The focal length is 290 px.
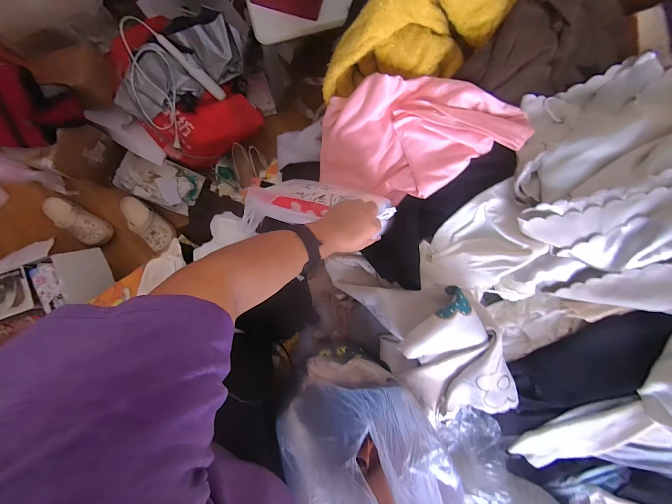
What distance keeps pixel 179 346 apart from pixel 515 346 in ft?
2.014

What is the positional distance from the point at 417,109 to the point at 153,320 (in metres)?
0.519

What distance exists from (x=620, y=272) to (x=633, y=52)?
355 millimetres

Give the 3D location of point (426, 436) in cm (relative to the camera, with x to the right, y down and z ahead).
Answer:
(13.3, 27.0, 42.4)

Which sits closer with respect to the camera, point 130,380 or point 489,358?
point 130,380

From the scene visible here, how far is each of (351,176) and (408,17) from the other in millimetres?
276

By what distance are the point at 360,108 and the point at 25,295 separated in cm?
108.5

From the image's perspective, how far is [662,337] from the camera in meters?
0.479

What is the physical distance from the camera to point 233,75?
0.987 m

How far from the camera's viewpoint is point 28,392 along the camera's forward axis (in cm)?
12.6

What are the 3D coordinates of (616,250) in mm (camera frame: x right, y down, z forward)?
(442, -3, 457)

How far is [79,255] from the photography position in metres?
0.929

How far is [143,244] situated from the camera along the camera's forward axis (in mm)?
1037

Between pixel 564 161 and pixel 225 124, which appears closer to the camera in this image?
pixel 564 161

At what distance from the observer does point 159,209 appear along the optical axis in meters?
1.065

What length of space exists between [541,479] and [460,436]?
6.86 inches

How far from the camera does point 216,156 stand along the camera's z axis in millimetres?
1063

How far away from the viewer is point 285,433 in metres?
0.502

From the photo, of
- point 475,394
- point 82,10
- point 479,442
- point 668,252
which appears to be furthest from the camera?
point 82,10

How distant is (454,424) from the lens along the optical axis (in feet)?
2.036

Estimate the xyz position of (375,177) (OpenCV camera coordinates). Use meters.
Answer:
(0.080, -0.153, 0.592)

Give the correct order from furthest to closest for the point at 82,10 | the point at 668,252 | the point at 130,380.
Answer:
the point at 82,10 → the point at 668,252 → the point at 130,380

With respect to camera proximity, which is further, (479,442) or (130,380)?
(479,442)
